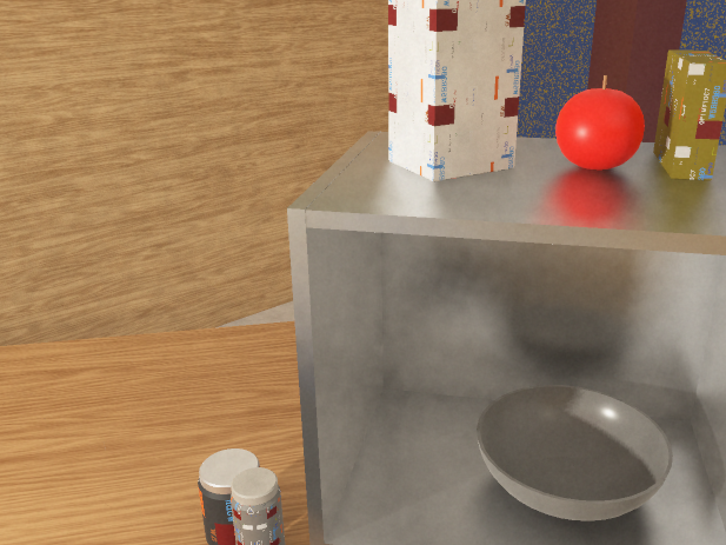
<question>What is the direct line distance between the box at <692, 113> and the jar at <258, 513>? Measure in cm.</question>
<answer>I get 66.7 centimeters.</answer>
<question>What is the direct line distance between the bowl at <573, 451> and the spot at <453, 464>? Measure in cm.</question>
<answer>I get 11.8 centimeters.</answer>
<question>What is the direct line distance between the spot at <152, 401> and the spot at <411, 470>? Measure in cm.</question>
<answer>I get 79.1 centimeters.</answer>
